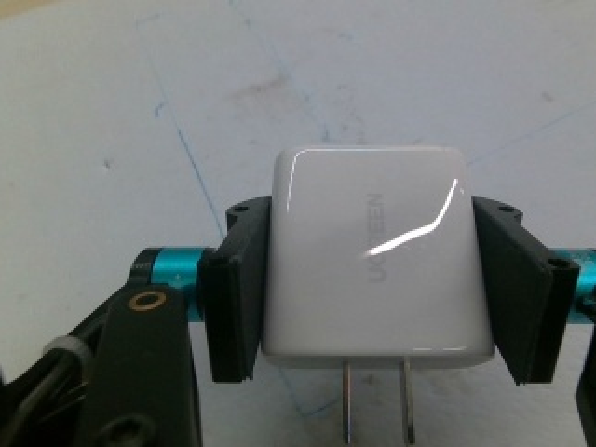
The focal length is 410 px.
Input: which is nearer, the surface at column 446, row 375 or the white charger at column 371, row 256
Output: white charger at column 371, row 256
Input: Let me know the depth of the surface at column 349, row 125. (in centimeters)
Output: 16.9
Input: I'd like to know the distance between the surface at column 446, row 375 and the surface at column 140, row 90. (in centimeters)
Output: 18.0
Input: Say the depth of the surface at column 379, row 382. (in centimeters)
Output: 12.0
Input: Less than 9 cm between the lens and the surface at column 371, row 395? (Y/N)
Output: N.
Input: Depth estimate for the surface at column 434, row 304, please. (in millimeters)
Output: 73
